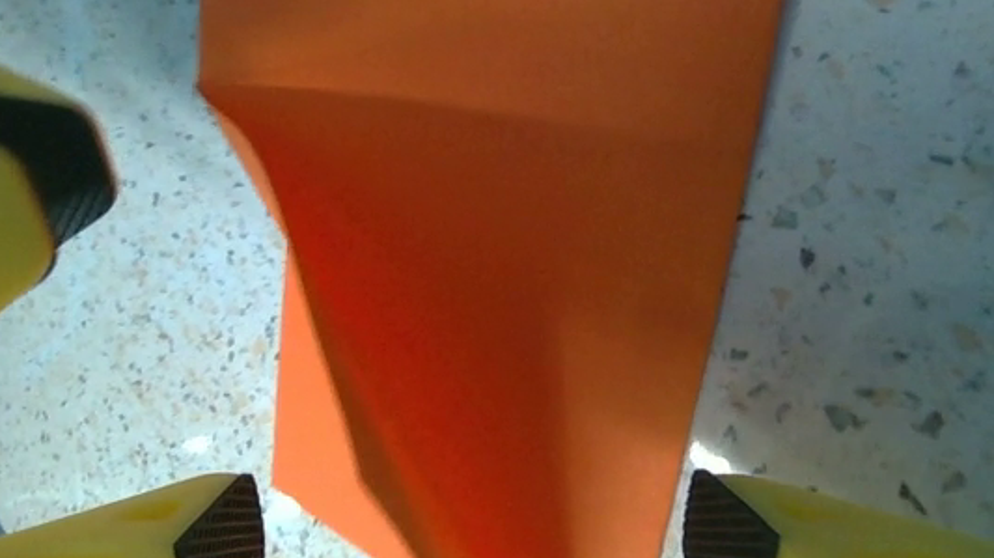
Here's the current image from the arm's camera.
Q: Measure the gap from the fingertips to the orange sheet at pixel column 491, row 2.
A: The orange sheet at pixel column 491, row 2 is 7.7 cm away.
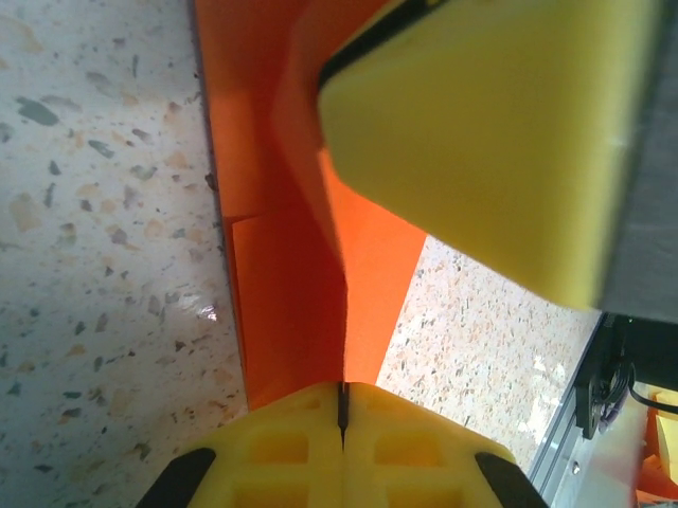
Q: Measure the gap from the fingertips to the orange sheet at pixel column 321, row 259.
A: The orange sheet at pixel column 321, row 259 is 3.3 cm away.
